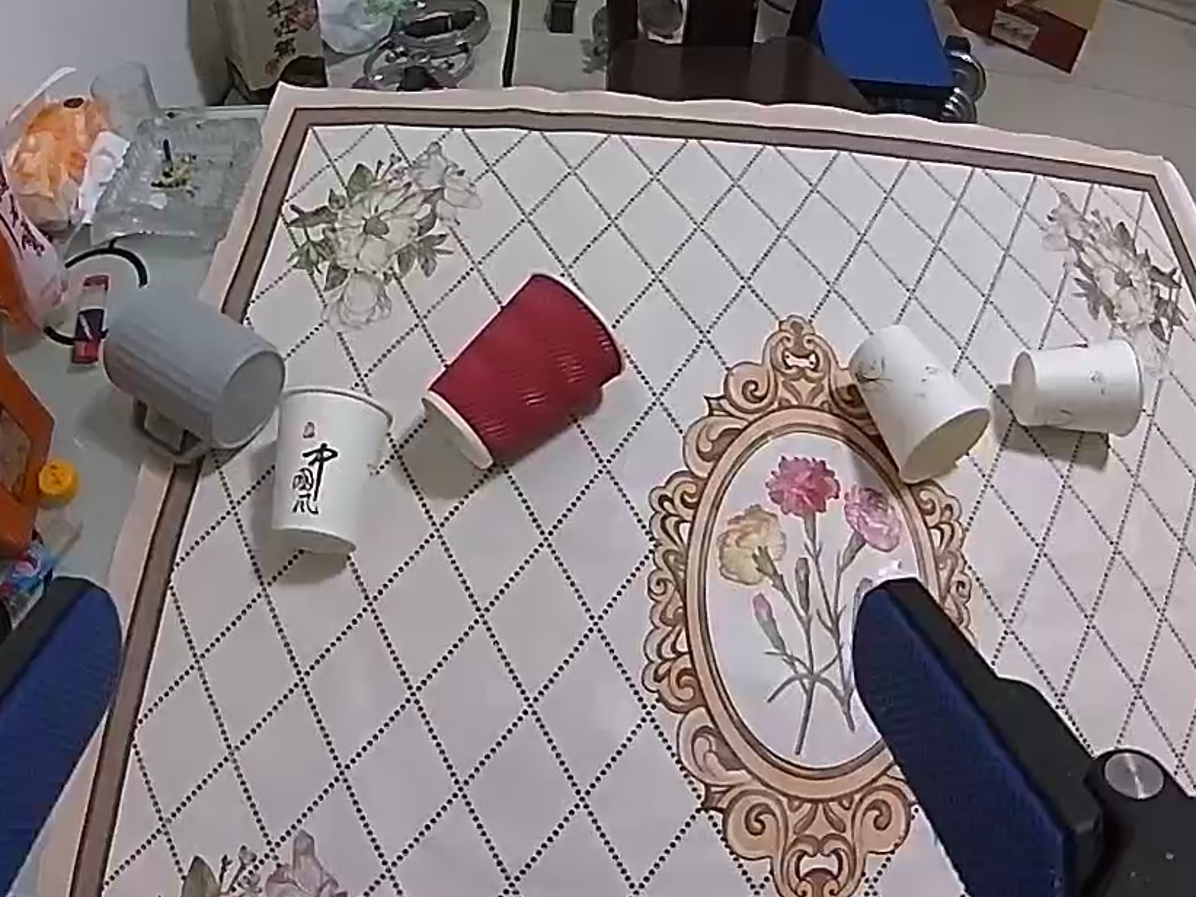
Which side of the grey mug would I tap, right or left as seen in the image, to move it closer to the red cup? Left.
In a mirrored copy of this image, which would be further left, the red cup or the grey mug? The red cup.
